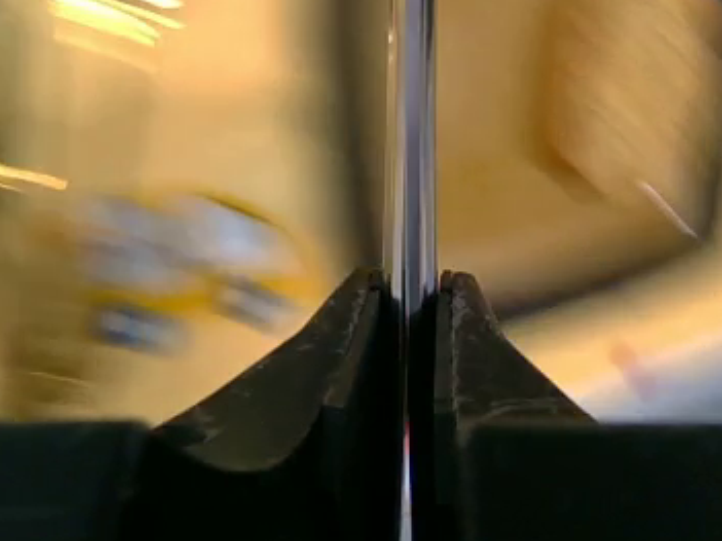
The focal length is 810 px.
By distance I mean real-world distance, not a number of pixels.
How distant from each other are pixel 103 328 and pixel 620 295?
233mm

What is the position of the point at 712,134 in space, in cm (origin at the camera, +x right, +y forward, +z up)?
(16.9, 36.9, 6.5)

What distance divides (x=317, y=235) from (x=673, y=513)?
0.287 meters

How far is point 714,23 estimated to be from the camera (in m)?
0.347

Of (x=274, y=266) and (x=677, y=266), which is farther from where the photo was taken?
(x=677, y=266)

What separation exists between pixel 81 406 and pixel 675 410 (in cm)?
30.2

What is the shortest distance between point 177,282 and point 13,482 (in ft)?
0.896

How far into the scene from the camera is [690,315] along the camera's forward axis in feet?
1.349

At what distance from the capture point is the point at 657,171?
1.180ft

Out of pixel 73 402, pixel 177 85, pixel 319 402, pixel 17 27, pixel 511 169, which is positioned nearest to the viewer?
pixel 319 402

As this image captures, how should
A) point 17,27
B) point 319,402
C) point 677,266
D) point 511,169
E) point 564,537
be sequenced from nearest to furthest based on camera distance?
1. point 564,537
2. point 319,402
3. point 17,27
4. point 511,169
5. point 677,266

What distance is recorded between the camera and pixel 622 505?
32 millimetres

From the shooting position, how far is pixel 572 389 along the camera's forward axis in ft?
1.309

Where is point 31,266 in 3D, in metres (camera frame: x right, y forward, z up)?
(-0.110, 0.283, 0.002)

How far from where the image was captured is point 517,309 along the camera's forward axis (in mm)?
362

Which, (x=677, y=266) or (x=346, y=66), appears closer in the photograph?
(x=346, y=66)

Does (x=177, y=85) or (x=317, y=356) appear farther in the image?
(x=177, y=85)

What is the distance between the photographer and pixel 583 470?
0.108 feet

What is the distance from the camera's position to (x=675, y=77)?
344 millimetres

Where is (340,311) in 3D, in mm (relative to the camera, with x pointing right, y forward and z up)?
(-3, 122, -6)

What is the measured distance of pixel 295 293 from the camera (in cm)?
32.2

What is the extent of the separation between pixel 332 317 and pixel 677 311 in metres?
0.332

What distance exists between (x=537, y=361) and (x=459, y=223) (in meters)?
0.092
